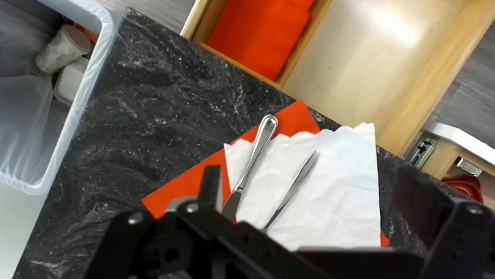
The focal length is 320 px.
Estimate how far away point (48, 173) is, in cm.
59.8
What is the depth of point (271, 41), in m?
0.521
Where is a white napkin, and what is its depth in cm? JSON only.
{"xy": [328, 217], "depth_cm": 44.1}
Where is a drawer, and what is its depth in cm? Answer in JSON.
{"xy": [388, 40], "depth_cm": 53.6}
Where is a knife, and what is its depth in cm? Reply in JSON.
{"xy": [269, 121], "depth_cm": 40.9}
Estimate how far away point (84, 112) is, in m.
0.408
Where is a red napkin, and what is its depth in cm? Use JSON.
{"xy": [297, 121], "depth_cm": 40.9}
